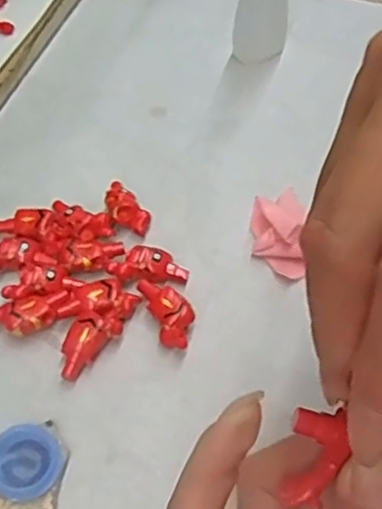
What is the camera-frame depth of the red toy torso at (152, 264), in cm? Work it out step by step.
Edge pixels: (106, 269), (189, 272)
Actual span across the line of sight ≈ 4.0 cm
Apparent span = √((189 - 106)² + (272 - 269)²) = 83 px
Focal length ≈ 650 px
Depth = focal length · actual span / apparent span = 650 · 4.0 / 83 = 31.3 cm
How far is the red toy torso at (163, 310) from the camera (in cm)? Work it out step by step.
Edge pixels: (147, 280), (178, 349)
Actual span across the line of sight ≈ 3.5 cm
Apparent span = √((178 - 147)² + (349 - 280)²) = 76 px
Depth = focal length · actual span / apparent span = 650 · 3.5 / 76 = 29.9 cm
